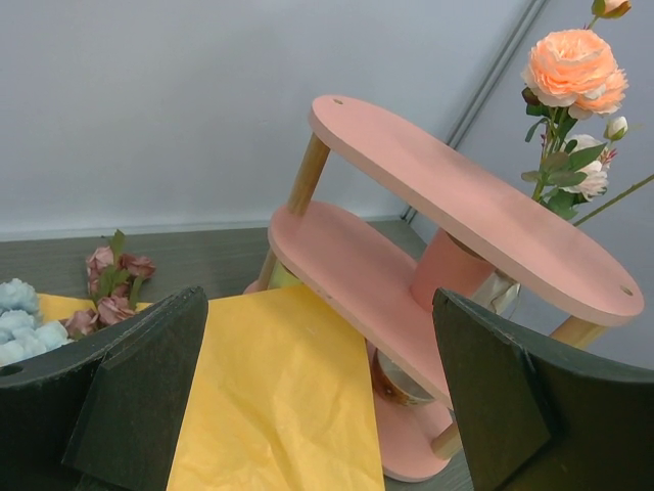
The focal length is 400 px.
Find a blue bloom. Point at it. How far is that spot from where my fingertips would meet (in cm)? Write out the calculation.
Where the fingertips would meet: pixel (318, 297), depth ≈ 14.9 cm
Blue bloom: pixel (16, 294), depth ≈ 47.7 cm
Forward = object depth − fingertip depth = 47.7 − 14.9 = 32.8 cm
Right of the fingertips ≈ -37.1 cm
Down from the fingertips ≈ 3.7 cm
Straight-line distance = √(forward² + right² + down²) = √(32.8² + (-37.1)² + 3.7²) = 49.7 cm
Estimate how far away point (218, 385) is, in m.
0.536
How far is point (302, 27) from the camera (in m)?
0.634
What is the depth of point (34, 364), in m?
0.078
